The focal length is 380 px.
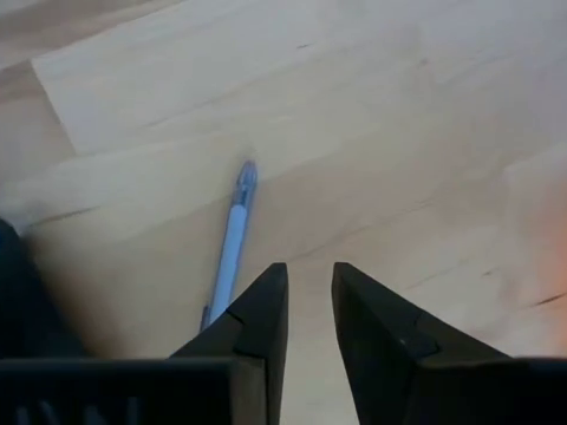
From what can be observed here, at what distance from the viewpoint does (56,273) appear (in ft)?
0.639

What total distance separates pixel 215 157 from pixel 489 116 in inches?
6.23

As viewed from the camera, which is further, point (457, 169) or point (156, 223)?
point (457, 169)

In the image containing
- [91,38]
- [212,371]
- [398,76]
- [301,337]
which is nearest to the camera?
[212,371]

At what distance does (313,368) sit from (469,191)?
5.62 inches

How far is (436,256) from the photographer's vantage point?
23.5cm

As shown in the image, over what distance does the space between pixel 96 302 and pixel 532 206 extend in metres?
0.263

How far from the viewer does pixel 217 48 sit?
7.43 inches

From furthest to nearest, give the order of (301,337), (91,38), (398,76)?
(301,337) > (398,76) > (91,38)

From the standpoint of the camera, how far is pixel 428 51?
20.9 centimetres

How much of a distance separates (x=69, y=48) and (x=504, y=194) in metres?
0.251

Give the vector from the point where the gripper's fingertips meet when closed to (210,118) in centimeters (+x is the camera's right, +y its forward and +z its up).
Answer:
(-4.4, 8.5, 6.8)

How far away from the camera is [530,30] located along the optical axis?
21.7 centimetres

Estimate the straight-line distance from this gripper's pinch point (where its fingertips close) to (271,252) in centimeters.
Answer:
10.6

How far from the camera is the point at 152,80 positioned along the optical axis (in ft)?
0.610

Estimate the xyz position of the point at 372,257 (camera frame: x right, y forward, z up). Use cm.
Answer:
(5.2, 22.7, -2.7)

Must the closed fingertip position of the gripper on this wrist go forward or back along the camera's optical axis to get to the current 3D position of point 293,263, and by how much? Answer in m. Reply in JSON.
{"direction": "forward", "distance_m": 0.109}

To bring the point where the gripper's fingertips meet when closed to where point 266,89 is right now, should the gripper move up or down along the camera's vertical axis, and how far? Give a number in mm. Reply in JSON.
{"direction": "up", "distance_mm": 84}

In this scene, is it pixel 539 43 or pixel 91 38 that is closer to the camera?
pixel 91 38

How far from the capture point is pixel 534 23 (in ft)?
0.712

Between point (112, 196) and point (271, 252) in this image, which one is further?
point (271, 252)

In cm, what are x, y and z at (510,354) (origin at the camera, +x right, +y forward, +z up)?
(15.4, 26.1, -9.7)

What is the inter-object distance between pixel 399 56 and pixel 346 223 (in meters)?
0.095

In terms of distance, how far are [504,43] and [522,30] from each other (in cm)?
1.2

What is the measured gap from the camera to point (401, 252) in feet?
0.755

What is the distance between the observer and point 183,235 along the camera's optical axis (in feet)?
0.668

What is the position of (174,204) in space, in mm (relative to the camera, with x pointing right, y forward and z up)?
(-58, 200, 4)
